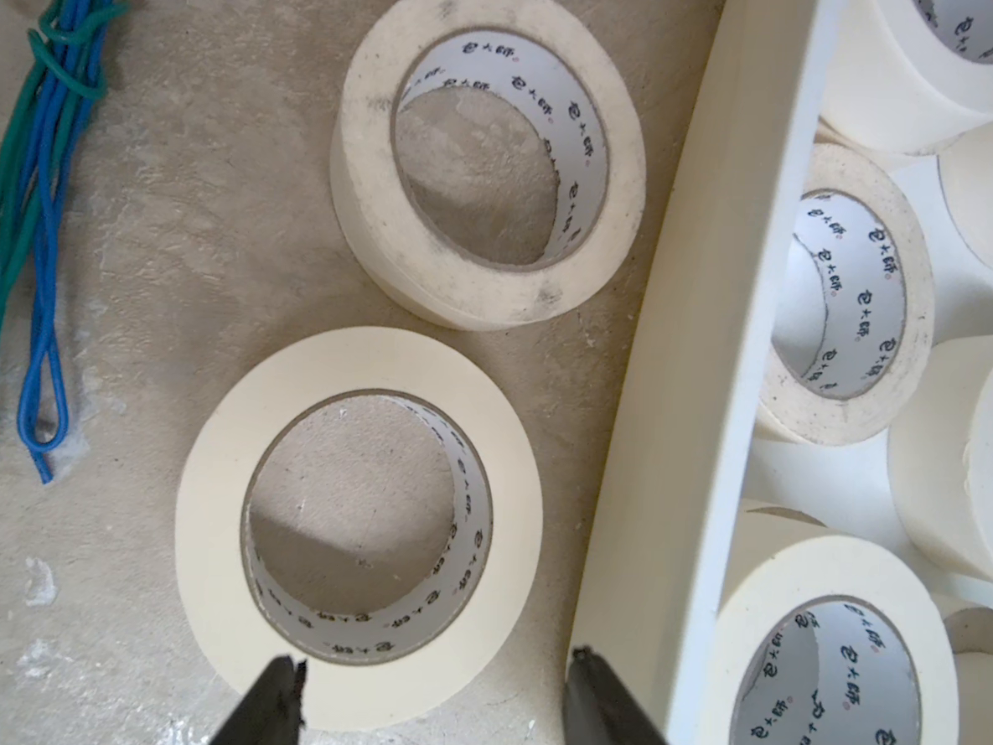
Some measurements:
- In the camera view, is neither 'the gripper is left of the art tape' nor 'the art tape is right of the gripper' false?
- Yes.
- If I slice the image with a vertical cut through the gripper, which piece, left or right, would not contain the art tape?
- Left.
